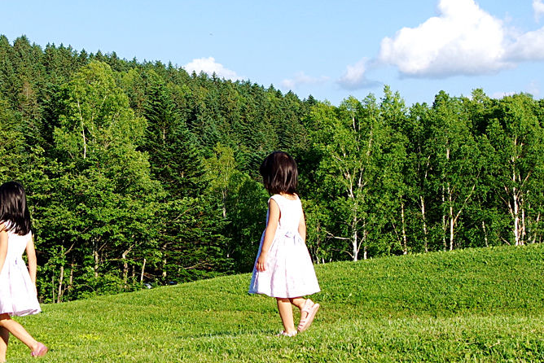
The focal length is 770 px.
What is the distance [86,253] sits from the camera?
54.1 m

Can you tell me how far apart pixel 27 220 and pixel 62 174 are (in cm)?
4150

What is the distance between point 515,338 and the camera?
350 inches

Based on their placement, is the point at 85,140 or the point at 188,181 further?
the point at 188,181

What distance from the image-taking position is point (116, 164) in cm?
5112

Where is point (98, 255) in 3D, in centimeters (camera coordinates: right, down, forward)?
(-1177, 495, 5308)

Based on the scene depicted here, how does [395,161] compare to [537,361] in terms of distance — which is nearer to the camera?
[537,361]

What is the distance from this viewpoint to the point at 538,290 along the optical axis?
81.4ft

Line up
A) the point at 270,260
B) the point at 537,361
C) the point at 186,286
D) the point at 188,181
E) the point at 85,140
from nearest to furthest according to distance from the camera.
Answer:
the point at 537,361 < the point at 270,260 < the point at 186,286 < the point at 85,140 < the point at 188,181

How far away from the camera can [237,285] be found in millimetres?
29059

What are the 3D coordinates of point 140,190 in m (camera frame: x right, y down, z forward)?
(-8.88, 0.59, 52.36)

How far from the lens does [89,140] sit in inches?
2064

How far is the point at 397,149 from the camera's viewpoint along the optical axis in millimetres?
55887

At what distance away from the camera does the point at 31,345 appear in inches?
446

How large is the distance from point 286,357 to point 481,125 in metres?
57.4

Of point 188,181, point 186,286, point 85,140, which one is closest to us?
point 186,286

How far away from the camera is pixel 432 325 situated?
10.8 m

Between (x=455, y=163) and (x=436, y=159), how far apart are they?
146 centimetres

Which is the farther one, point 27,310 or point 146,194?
point 146,194

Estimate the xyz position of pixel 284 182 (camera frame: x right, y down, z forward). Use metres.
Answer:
(0.16, 0.01, 10.05)

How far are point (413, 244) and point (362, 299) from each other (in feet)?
115

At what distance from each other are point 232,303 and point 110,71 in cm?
3401

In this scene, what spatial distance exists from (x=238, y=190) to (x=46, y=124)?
20.1m
